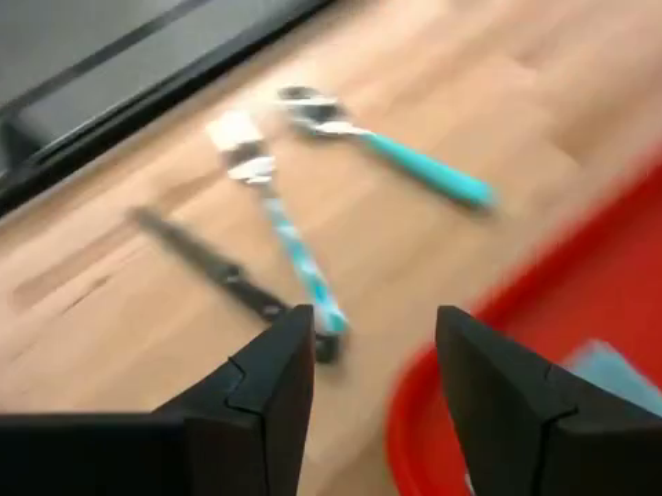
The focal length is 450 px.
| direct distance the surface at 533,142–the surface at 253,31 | 279 mm |
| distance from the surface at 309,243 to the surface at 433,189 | 108 mm |
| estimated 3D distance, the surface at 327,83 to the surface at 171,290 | 229 mm |
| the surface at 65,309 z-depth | 346 mm |
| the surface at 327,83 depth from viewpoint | 411 mm |
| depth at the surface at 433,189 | 357 mm |
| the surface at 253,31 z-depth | 431 mm |
